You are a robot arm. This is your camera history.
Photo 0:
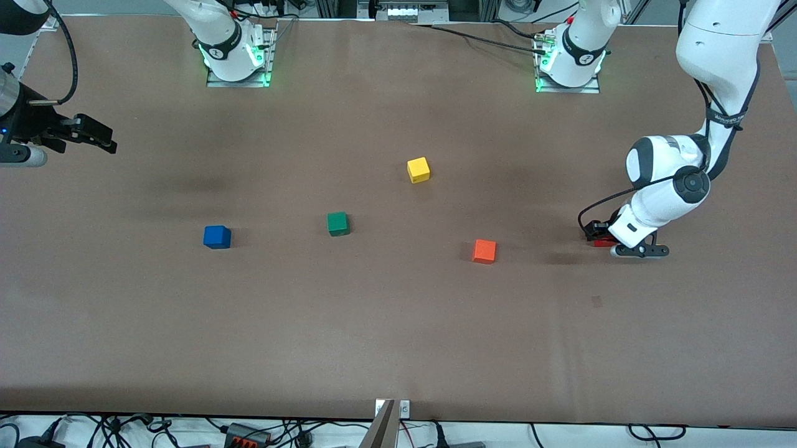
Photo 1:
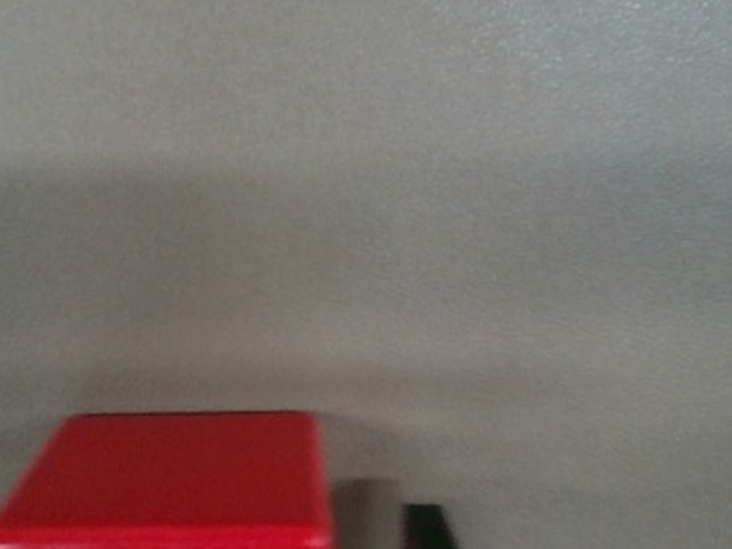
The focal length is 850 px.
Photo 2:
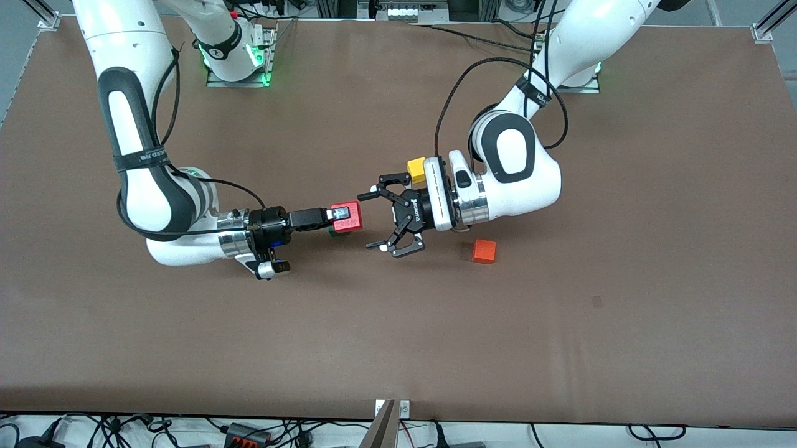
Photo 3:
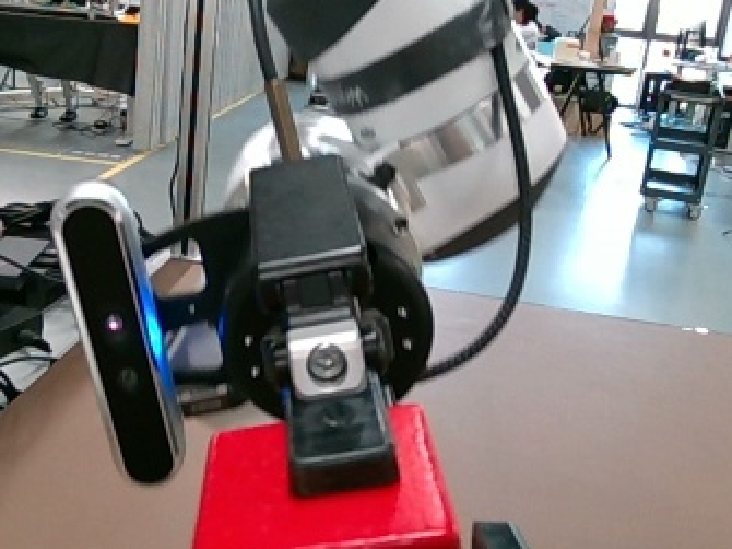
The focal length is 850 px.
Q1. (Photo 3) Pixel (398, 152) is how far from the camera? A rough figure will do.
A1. Roughly 17 inches from the viewpoint.

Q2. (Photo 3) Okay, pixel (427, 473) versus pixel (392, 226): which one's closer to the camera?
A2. Pixel (427, 473), by the look of it.

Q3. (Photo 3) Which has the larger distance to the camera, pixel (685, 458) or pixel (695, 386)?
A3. The farther one is pixel (695, 386).

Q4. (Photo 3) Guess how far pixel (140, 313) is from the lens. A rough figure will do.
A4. 12 inches or so.

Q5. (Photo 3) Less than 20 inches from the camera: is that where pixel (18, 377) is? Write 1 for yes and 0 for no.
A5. 0

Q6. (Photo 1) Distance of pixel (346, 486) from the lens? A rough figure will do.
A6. Roughly 7 inches.

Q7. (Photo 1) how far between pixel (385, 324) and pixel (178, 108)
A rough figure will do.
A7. Just about 2 inches.

